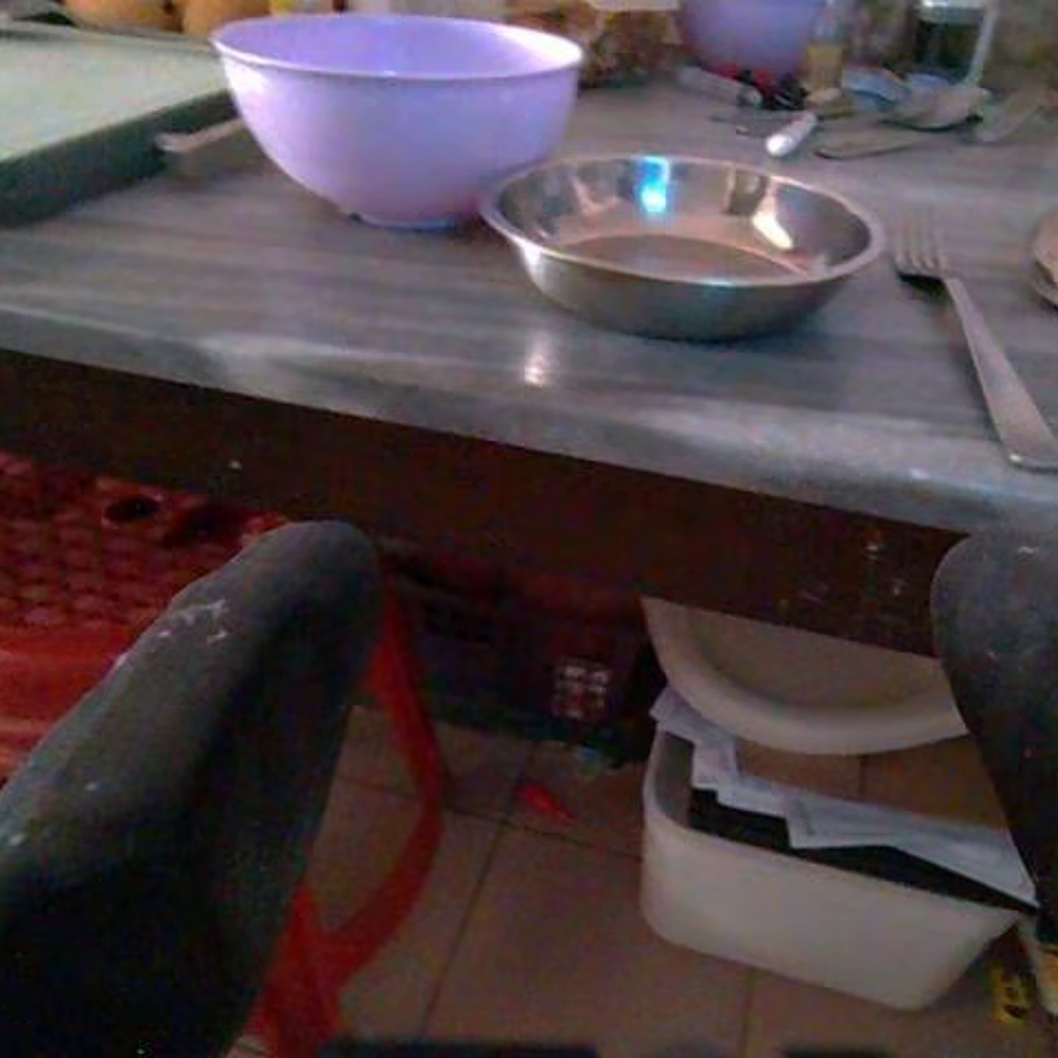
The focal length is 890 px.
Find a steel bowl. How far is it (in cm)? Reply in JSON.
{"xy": [679, 212], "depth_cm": 35.6}
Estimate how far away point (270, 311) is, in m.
0.295
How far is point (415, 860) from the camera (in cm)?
79.4
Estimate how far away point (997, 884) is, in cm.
66.0
